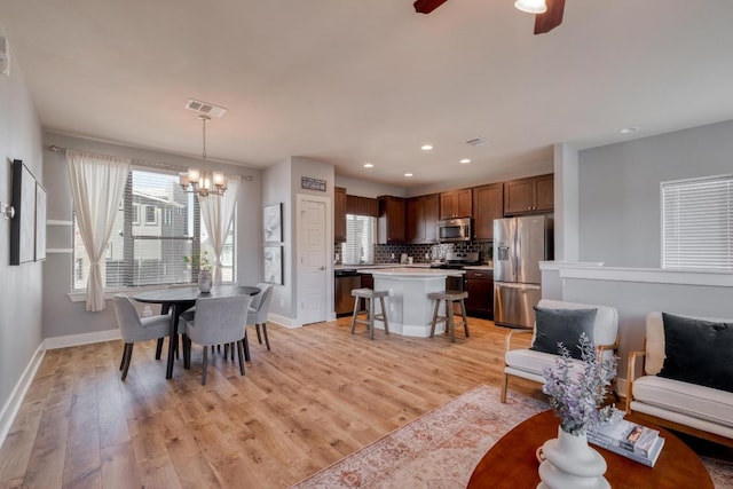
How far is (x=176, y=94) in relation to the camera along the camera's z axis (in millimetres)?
3119

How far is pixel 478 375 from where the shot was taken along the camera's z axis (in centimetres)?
330

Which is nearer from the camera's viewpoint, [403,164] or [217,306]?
[217,306]

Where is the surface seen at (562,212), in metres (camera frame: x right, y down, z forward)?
(2.66, -0.43, 4.53)

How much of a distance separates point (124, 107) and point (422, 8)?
3305 mm

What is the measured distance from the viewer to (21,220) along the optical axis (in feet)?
8.42

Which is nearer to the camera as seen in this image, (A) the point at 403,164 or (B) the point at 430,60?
(B) the point at 430,60

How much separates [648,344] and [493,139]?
9.65 ft

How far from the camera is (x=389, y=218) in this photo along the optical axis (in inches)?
293

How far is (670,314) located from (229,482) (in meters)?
3.11

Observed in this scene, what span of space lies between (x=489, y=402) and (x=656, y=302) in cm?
156

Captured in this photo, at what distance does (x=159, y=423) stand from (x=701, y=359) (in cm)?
364

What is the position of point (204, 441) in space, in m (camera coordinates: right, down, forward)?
(-1.06, 1.29, 2.19)

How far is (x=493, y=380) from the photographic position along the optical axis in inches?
124

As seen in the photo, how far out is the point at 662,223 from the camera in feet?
13.7

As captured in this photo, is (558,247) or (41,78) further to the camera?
(558,247)

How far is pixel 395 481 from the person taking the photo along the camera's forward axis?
1810mm

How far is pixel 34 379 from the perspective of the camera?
3.18 m

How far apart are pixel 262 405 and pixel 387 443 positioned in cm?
110

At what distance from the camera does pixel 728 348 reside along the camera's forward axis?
2020 mm

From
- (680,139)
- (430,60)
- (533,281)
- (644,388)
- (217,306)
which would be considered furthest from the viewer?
(533,281)

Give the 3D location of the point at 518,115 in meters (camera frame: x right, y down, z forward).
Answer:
(1.64, -1.40, 3.62)

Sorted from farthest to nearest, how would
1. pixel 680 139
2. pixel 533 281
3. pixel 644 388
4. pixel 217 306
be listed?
pixel 533 281
pixel 680 139
pixel 217 306
pixel 644 388
